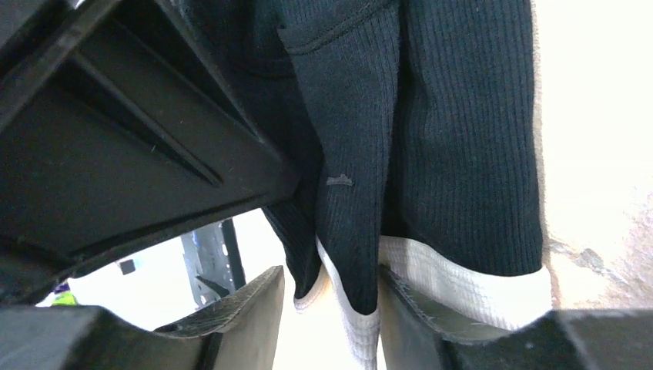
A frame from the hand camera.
Judging from the image, how far is the spot at (36, 255) from the spot at (160, 238)?
(A) 25mm
(B) 3mm
(C) 12mm
(D) 5mm
=> A
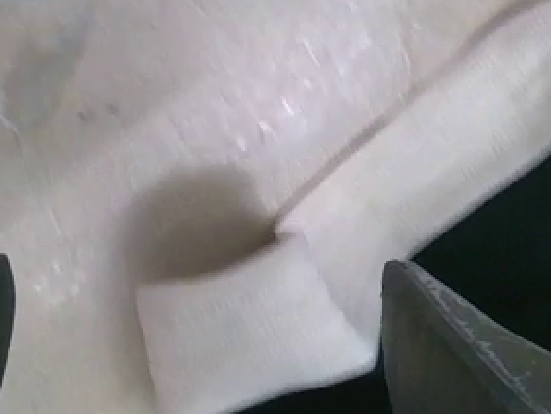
Judging from the image, how far is the spot at (281, 32) from the spot at (79, 2)?
(A) 30mm
(B) 19mm
(C) 49mm
=> C
